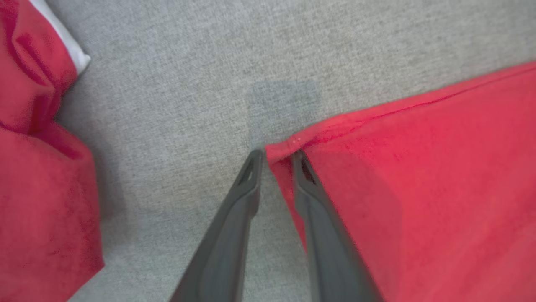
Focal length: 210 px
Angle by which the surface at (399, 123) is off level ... 3°
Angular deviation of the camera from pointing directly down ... 12°
